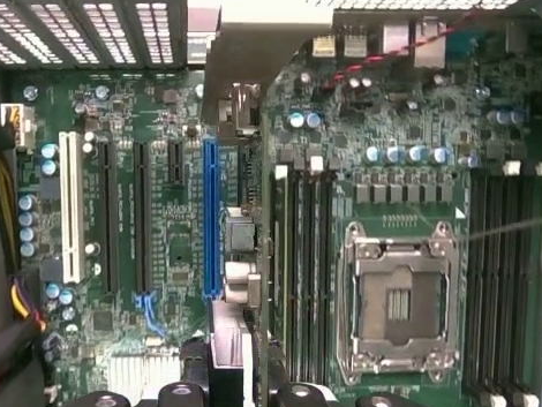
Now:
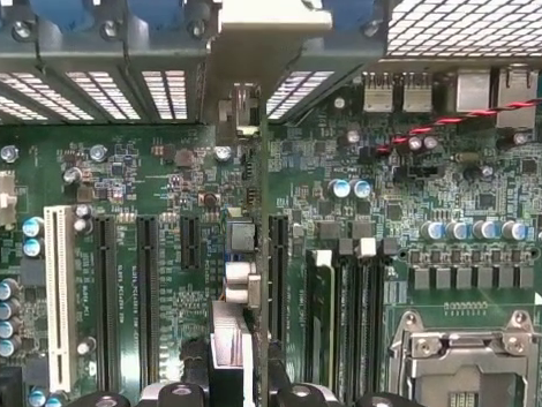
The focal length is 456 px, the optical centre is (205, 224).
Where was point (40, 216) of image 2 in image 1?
[55, 142]
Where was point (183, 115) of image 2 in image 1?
[170, 60]
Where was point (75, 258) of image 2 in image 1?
[84, 177]
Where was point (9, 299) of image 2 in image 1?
[30, 210]
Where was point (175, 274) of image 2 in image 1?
[164, 191]
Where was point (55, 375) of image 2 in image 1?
[68, 269]
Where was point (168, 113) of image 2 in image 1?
[158, 57]
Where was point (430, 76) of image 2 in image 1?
[366, 29]
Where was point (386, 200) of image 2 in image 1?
[334, 131]
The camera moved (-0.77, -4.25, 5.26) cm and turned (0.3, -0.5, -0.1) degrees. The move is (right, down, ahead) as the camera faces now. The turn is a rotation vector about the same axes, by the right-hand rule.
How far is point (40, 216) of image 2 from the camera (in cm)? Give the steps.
Same point in image 1: (55, 142)
Lens distortion: small
Corrected for the turn = (55, 142) rotated by (-0.3, 0.5, 0.1) degrees = (60, 144)
Parallax in y = 144 - 216 = -72 px
Pixels from centre = 144 - 224 = -80 px
Depth = (focal length * move down - pixels from centre * move ahead) / parallax = (456 * (-4.25) - (-80) * 5.26) / (-72) = (-1938 - (-420.8)) / (-72) = -1517.2 / (-72) = 21.1 cm
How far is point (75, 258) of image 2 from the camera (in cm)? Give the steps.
Same point in image 1: (84, 177)
Lens distortion: small
Corrected for the turn = (84, 177) rotated by (-0.3, 0.5, 0.1) degrees = (88, 179)
Parallax in y = 179 - 258 = -79 px
Pixels from centre = 179 - 224 = -45 px
Depth = (focal length * move down - pixels from centre * move ahead) / parallax = (456 * (-4.25) - (-45) * 5.26) / (-79) = (-1938 - (-236.7)) / (-79) = -1701.3 / (-79) = 21.5 cm
